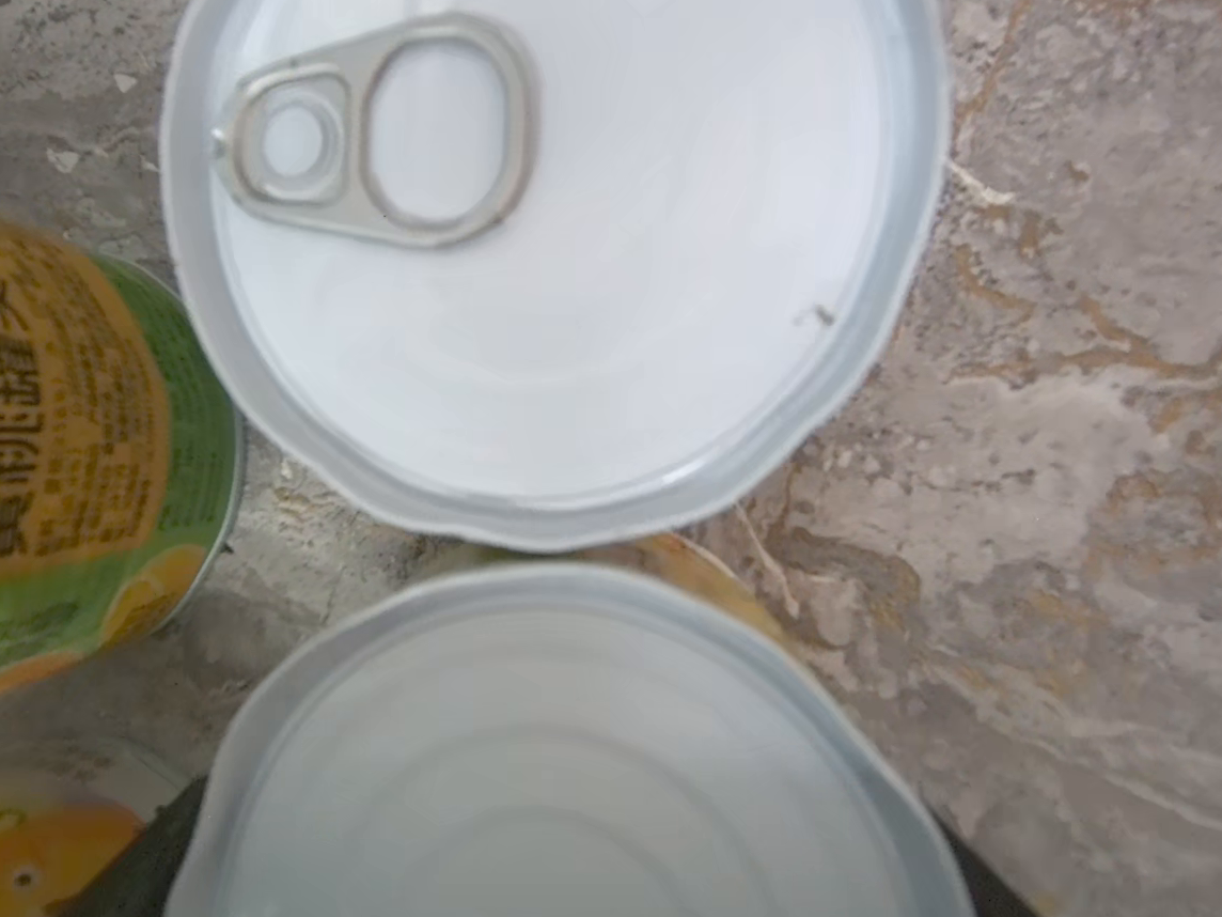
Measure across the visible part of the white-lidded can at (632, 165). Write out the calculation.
True span ≈ 7.5 cm
Opposite edges: (161, 165), (942, 165)
Span in pixels = 942 - 161 = 781 px
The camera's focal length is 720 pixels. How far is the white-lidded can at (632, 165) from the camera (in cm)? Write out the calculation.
Distance from the camera = focal length × true span / span in pixels = 720 × 7.5 / 781 = 6.9 cm
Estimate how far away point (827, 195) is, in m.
0.07
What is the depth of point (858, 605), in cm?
12.0
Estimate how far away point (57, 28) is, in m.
0.15
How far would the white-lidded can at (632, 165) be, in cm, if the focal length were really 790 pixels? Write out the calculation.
Distance from the camera = focal length × true span / span in pixels = 790 × 7.5 / 781 = 7.6 cm
